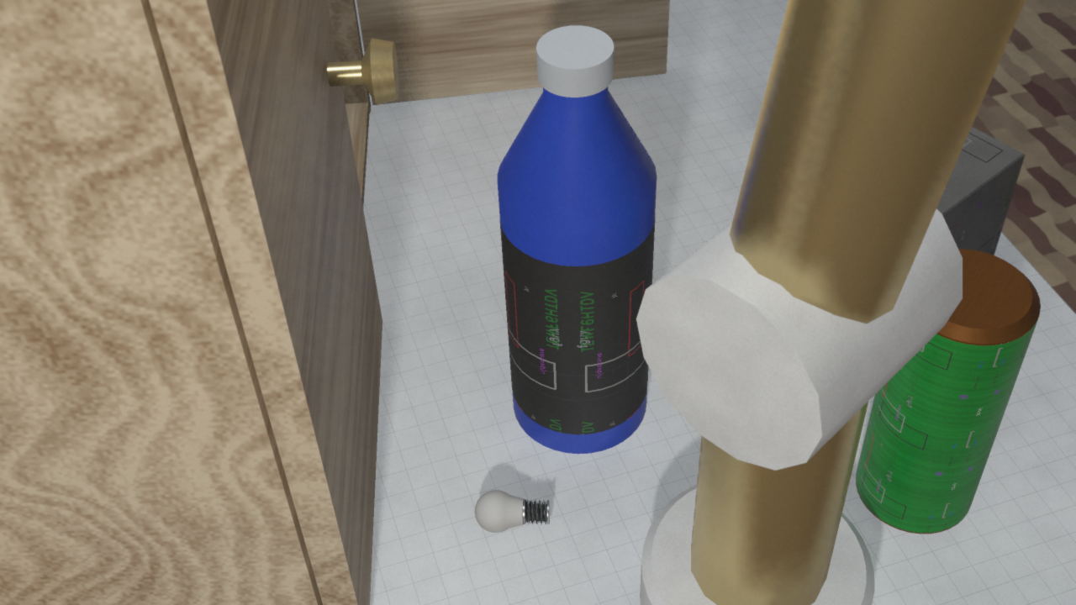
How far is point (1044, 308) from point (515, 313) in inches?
11.80

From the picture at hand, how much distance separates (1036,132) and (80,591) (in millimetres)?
2117

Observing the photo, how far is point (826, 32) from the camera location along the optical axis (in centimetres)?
30.8

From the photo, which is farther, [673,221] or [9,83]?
[673,221]

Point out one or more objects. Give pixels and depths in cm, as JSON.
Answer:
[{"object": "can", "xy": [948, 403], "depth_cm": 50.3}, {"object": "bulb", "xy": [508, 511], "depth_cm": 56.7}]

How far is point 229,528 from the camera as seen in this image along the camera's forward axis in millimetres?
463

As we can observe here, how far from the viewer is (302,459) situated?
0.444 meters

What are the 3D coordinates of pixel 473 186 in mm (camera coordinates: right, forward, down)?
(-39, 755, -70)

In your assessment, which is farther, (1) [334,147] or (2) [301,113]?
(1) [334,147]

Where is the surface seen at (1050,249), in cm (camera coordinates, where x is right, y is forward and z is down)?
(83.6, 204.1, -8.6)

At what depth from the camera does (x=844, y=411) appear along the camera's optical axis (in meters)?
0.382

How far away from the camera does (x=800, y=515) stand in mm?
452

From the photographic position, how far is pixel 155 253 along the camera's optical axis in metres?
0.365

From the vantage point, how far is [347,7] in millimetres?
756

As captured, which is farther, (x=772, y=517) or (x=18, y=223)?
(x=772, y=517)

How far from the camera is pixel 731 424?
0.408 meters

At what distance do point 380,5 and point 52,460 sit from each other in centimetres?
41.4

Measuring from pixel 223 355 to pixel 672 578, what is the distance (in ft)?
0.720
